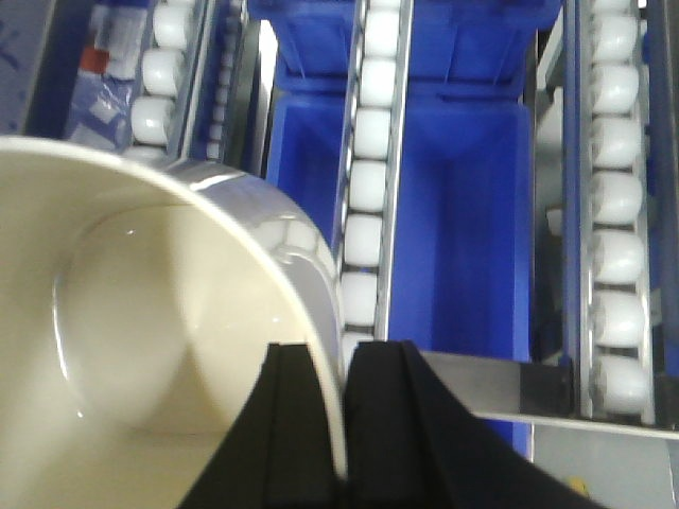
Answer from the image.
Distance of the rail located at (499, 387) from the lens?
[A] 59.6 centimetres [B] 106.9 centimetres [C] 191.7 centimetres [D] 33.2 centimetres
D
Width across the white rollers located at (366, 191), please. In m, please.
0.022 metres
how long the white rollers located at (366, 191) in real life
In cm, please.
3.2 centimetres
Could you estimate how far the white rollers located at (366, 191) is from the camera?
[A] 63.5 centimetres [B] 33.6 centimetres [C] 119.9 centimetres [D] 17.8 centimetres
B
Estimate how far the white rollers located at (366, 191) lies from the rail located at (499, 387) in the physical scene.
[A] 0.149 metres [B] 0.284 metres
A
